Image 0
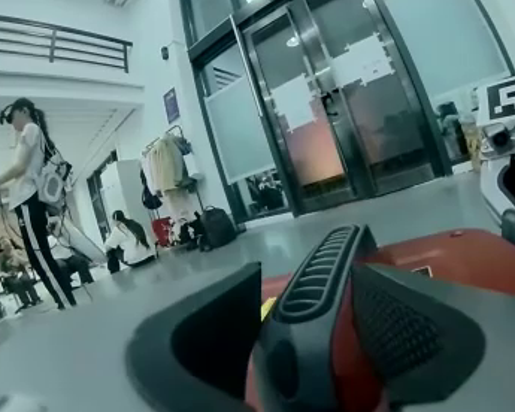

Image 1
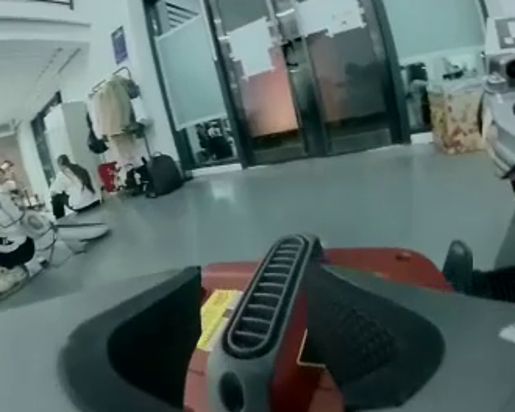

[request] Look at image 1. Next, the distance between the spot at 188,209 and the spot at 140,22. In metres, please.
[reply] 2.47 m.
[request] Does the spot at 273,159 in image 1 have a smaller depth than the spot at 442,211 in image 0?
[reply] No.
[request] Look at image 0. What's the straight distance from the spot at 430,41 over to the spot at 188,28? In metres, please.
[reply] 3.37 m.
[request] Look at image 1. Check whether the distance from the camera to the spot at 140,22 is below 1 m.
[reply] No.
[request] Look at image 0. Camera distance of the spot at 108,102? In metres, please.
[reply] 2.95 m.
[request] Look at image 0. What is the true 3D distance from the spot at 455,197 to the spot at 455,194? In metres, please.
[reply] 0.05 m.
